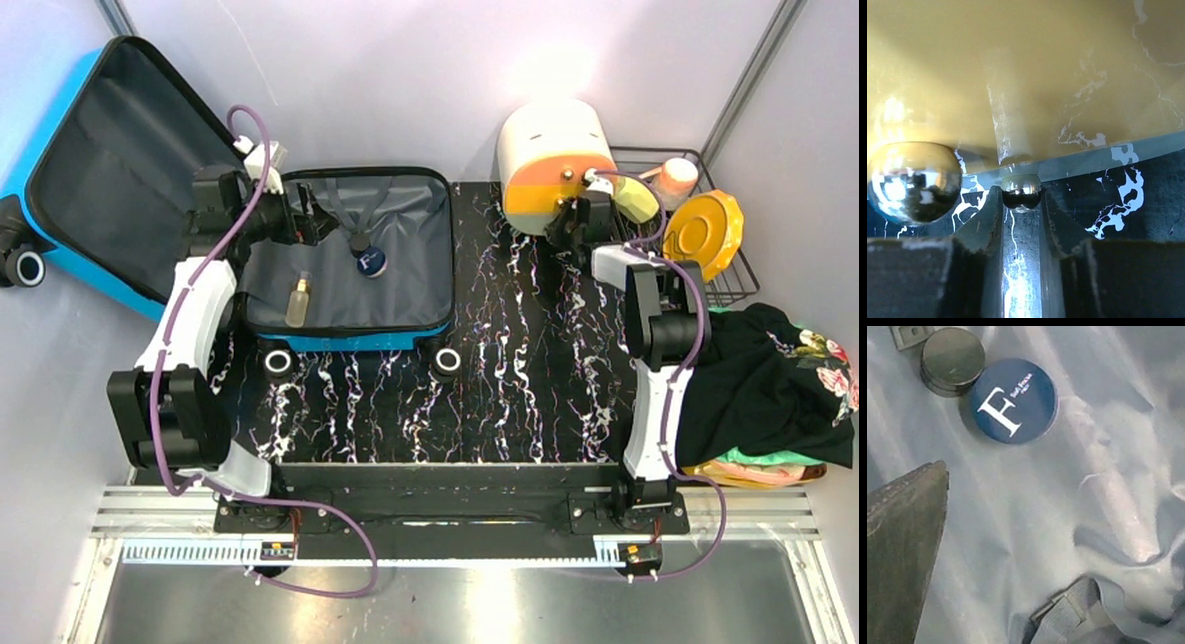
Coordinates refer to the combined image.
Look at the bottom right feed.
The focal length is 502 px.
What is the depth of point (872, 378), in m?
0.357
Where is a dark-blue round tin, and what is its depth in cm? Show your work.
Location: (1011, 401)
Endpoints: (1000, 360), (1027, 442)
Span in the image = √((1027 − 1000)² + (442 − 360)²) = 86 px
Physical span ≈ 6.4 cm
Depth = focal length × physical span / span in the image = 502 × 6.4 / 86 = 37.4 cm
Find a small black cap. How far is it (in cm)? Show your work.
Location: (952, 361)
Endpoints: (953, 327), (953, 396)
Span in the image = 396 − 327 = 69 px
Physical span ≈ 5.0 cm
Depth = focal length × physical span / span in the image = 502 × 5.0 / 69 = 36.4 cm
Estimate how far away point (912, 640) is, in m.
0.122
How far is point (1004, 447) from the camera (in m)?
0.382
